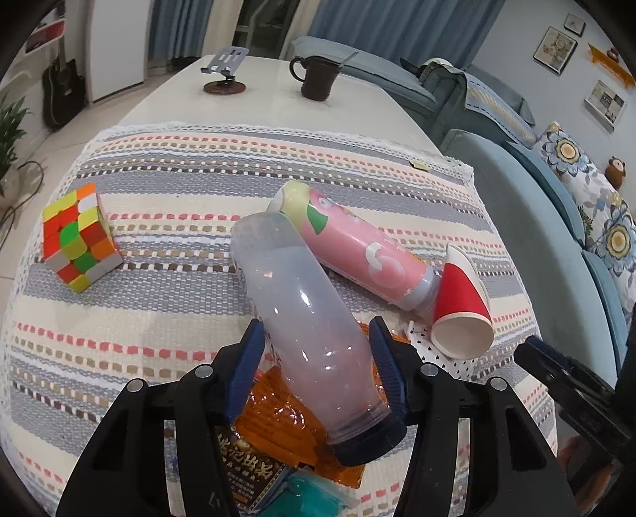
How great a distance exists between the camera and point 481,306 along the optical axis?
0.15 metres

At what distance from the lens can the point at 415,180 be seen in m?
0.35

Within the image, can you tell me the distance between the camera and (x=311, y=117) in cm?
39.6

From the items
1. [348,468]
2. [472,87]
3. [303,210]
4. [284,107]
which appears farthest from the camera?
[472,87]

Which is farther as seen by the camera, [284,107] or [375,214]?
[284,107]

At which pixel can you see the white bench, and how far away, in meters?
[262, 99], 0.396 meters

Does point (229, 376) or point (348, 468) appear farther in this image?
point (348, 468)

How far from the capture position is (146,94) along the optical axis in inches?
40.35

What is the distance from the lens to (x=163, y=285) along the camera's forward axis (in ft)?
0.53

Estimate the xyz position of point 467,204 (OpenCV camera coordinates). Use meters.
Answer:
(0.273, -0.108, 0.379)

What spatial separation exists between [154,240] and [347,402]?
0.19 meters

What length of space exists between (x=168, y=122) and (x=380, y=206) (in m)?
0.34

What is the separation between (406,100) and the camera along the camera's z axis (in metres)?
0.93

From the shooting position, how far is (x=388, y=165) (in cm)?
35.2

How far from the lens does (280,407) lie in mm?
120

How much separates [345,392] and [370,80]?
1.15 m

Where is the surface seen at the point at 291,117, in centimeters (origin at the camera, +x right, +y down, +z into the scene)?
(-4.6, -25.3, 37.2)

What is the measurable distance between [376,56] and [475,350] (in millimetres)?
1919
